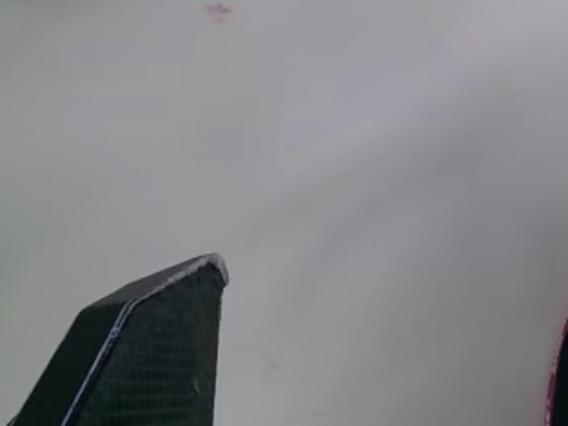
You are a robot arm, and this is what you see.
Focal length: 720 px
Q1. What's the depth of point column 100, row 421 in this frame (millimeters)?
A1. 70 millimetres or so.

Q2. For point column 565, row 20 and point column 187, row 343, which is farther from the camera?
A2. It's point column 565, row 20.

Q3. Using depth, how far is point column 151, row 381 from point column 107, row 414 (millimeters)?
A3. It comes to 9 millimetres.

Q4. Tell me the distance between point column 565, row 20 and point column 187, row 343. (Unit: millimeters)
A4. About 267 millimetres apart.

Q5. i need the depth for point column 107, row 414
(Unit: millimeters)
A5. Point column 107, row 414 sits about 71 millimetres away.

